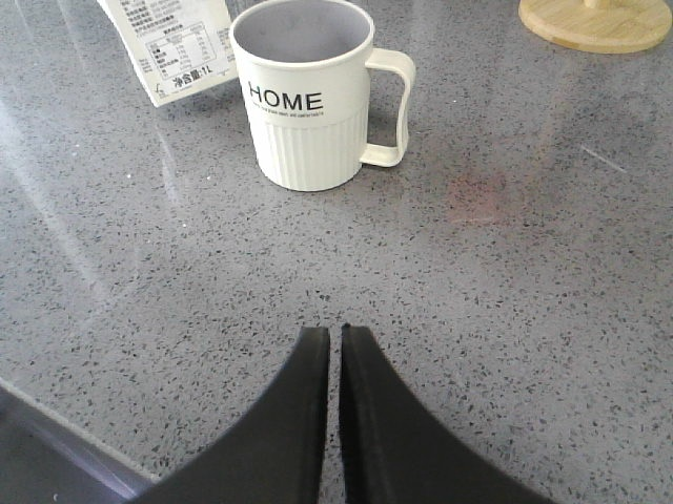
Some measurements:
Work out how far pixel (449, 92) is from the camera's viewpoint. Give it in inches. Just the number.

16.5

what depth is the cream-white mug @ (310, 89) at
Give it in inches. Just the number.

11.2

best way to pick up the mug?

Grip it by the handle or pinch one side of the rim, keeping it upright in case there's liquid inside.

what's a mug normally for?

drinking hot drinks like coffee or tea

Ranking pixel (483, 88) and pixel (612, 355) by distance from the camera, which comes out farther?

pixel (483, 88)

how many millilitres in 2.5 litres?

2500 ml

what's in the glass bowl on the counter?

There's no glass bowl in view, just a mug, part of a carton and a round wooden base on the counter.

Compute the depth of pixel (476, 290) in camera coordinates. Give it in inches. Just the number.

11.5

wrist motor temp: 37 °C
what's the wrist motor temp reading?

37 °C

